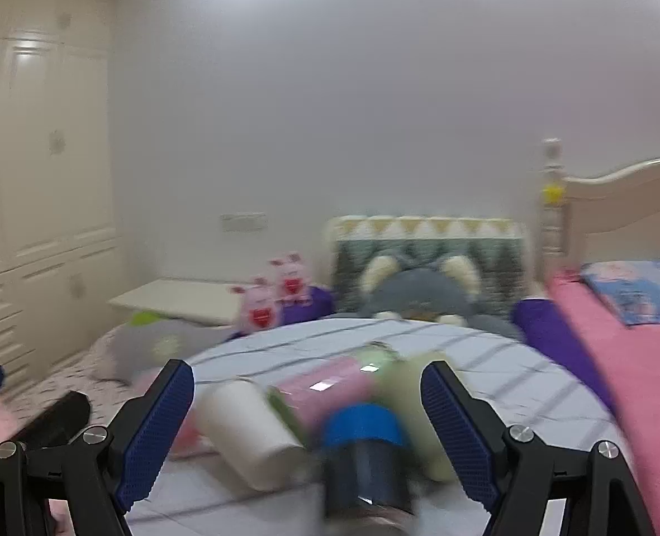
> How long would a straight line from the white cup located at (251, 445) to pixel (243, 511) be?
5.8 centimetres.
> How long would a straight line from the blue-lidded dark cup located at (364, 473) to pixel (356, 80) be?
132.0 centimetres.
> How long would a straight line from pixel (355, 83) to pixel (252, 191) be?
64.4 centimetres.
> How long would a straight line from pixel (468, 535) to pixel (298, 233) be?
134.5 centimetres.
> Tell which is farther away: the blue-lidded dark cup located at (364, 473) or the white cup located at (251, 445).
The white cup.
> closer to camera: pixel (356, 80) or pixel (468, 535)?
Pixel (468, 535).
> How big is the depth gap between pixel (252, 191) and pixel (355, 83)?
27.6 centimetres.
